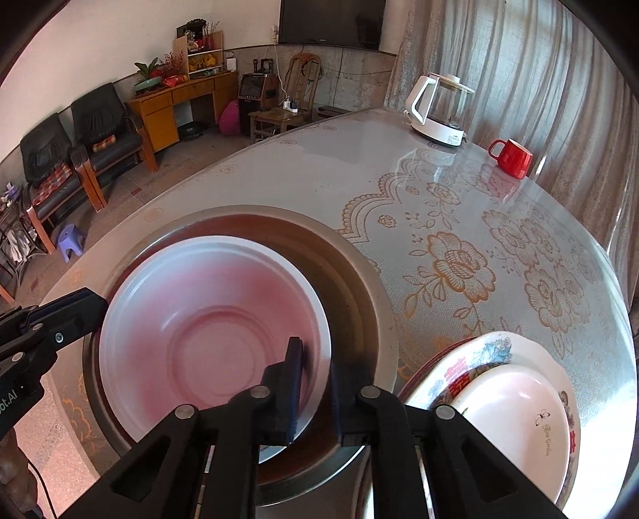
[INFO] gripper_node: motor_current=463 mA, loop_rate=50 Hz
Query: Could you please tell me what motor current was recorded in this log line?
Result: The recorded motor current was 463 mA.
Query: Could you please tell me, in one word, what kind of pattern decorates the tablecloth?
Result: Floral
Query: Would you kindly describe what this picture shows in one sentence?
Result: A black gripper reaches over a covered table holding a pink bowl inside a metal basin, some stacked dishes, a kettle and a red mug, with chairs and a desk in the room behind.
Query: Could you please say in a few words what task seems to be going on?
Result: Handling or stacking bowls and dishes
Query: depth from camera for the steel basin @ column 360, row 280
Tell me briefly.
Result: Estimated at 5.3 in.
